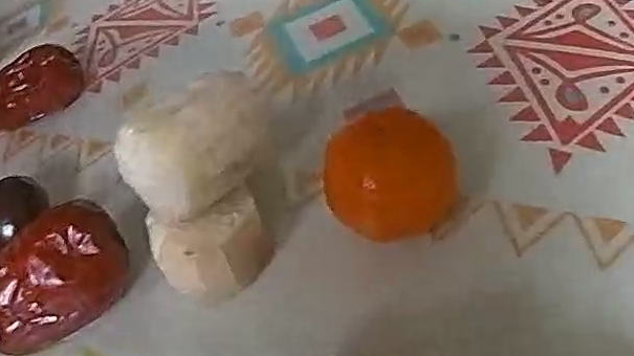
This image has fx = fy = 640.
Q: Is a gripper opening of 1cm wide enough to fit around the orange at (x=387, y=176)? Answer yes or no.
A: No
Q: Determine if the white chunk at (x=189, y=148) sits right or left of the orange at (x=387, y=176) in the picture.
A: Left
